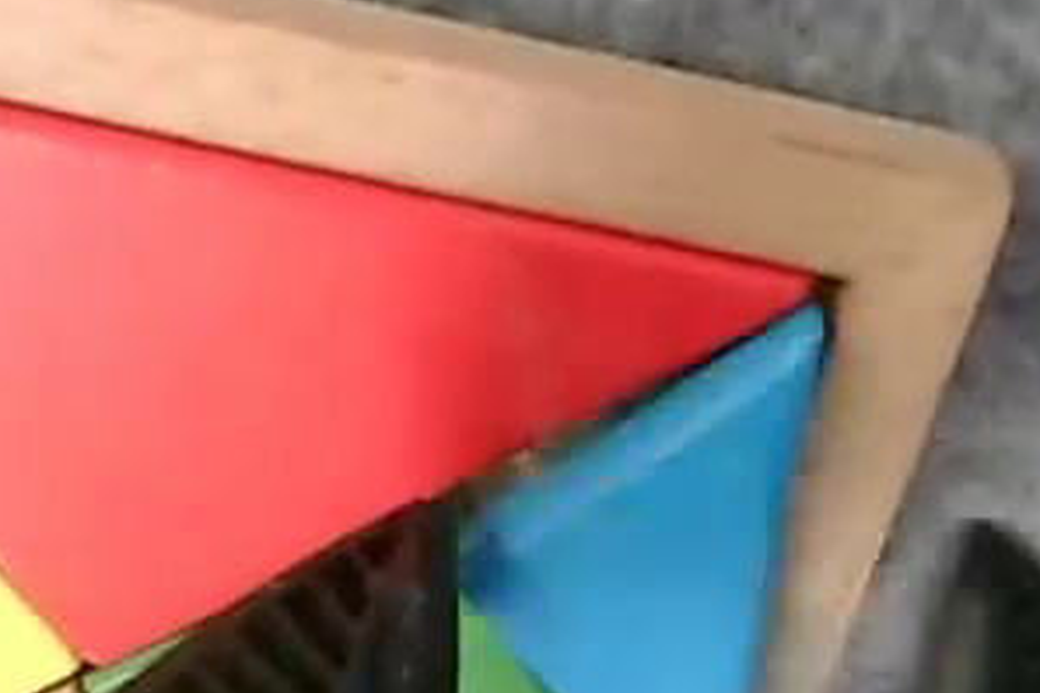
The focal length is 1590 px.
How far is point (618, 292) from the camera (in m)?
0.120
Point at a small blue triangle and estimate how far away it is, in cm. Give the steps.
Location: (625, 568)
Edges: (476, 520), (771, 578)
Size in the image = sqrt((771 - 476)**2 + (578 - 520)**2) = 301 px
True size ~ 2.4 cm
Depth = focal length * true size / size in the image = 1590 * 2.4 / 301 = 12.7 cm
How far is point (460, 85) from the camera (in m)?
0.113
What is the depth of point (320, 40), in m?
0.111
